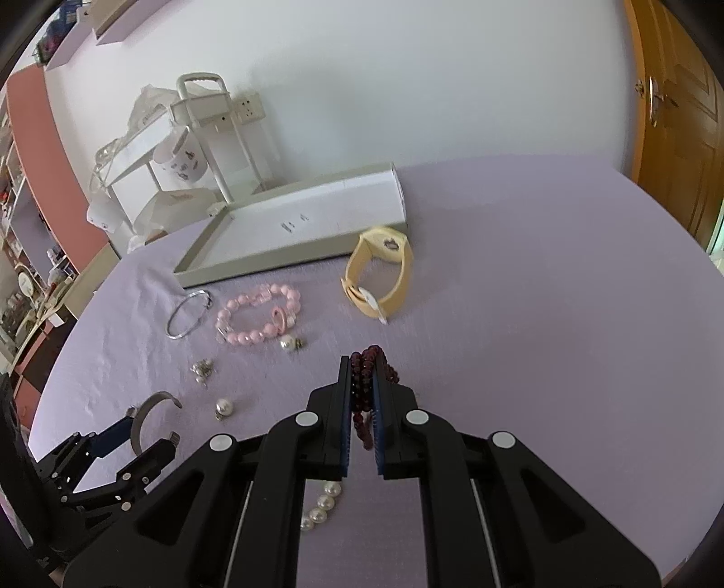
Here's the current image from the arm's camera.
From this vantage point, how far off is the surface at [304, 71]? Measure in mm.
Approx. 561 mm.
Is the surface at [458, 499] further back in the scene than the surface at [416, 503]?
No.
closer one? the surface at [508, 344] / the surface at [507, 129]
The surface at [508, 344].
